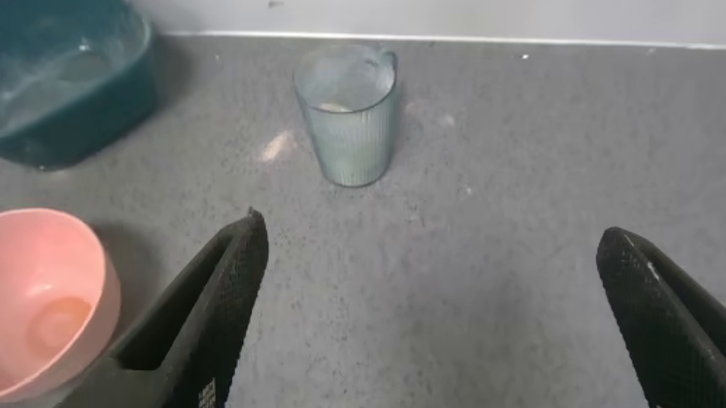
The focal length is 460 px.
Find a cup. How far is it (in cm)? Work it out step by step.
Location: (346, 74)
Endpoints: (344, 45), (349, 186)
Size in pixels = sqrt((349 - 344)**2 + (186 - 45)**2) = 141 px
Physical size ~ 12.3 cm
Depth = focal length * physical size / size in pixels = 460 * 12.3 / 141 = 40.1 cm
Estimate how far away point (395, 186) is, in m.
0.447
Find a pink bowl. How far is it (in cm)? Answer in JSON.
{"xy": [35, 287], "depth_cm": 37.5}
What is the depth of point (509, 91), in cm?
50.5
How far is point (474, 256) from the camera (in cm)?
41.1
